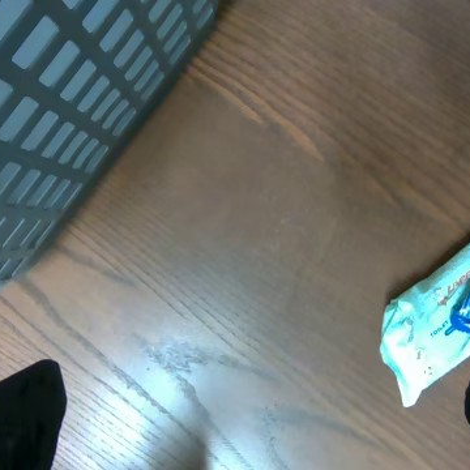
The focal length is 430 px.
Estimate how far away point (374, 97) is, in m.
0.37
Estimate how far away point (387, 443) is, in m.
0.36
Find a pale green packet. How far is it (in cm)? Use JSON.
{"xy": [423, 347], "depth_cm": 32.5}
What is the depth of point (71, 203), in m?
0.35
